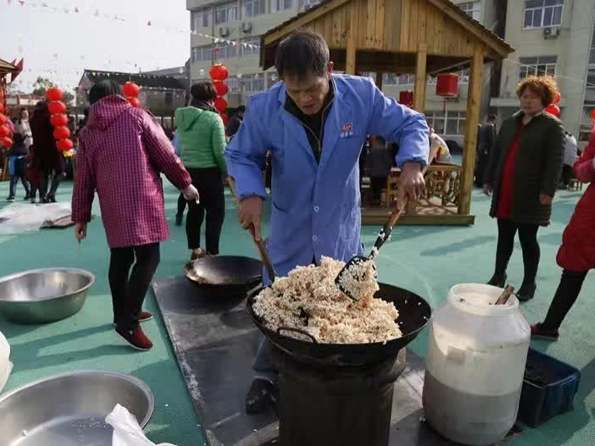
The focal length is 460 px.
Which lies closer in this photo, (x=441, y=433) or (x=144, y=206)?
(x=441, y=433)

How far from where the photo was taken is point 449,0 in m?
6.82

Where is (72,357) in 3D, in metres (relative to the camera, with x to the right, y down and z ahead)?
(-1.52, 0.91, 3.11)

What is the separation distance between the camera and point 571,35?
2235 centimetres

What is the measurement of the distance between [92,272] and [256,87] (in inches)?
1192

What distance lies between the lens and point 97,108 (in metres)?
2.95

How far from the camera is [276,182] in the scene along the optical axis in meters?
2.33

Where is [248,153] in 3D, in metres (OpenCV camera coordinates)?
(-0.24, -0.34, 2.24)

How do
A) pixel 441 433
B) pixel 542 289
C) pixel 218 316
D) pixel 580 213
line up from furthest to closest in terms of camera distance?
1. pixel 542 289
2. pixel 218 316
3. pixel 580 213
4. pixel 441 433

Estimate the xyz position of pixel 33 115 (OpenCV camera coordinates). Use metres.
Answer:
(-4.33, -1.77, 7.55)

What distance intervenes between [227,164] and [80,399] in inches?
57.2

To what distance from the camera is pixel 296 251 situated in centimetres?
239

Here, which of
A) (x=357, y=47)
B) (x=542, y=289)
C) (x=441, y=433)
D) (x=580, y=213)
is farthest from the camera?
(x=357, y=47)

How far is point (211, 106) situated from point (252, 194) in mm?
3216

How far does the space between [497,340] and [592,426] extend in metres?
0.95

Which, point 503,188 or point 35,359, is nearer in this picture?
point 35,359

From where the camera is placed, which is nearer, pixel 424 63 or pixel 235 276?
pixel 235 276

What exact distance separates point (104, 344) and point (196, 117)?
2496mm

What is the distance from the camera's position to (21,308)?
3.42 m

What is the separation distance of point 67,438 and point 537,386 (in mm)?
2451

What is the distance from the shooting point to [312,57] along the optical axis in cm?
182

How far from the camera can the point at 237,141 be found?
7.42 ft

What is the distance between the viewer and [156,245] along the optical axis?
3.18 m
